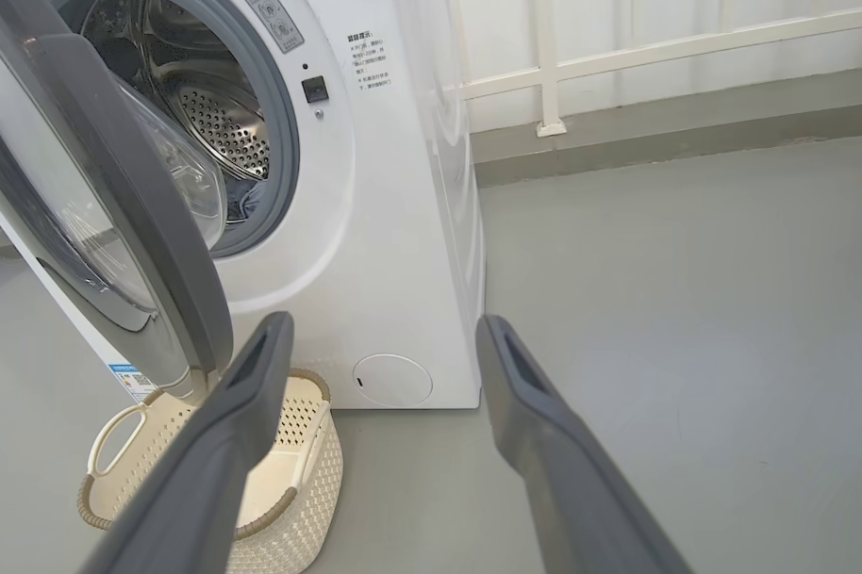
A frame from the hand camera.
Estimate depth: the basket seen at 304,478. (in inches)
17.6 inches

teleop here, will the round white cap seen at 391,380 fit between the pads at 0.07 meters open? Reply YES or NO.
NO

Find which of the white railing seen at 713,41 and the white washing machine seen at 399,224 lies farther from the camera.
the white railing

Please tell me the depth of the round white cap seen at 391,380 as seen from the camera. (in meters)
0.590 meters

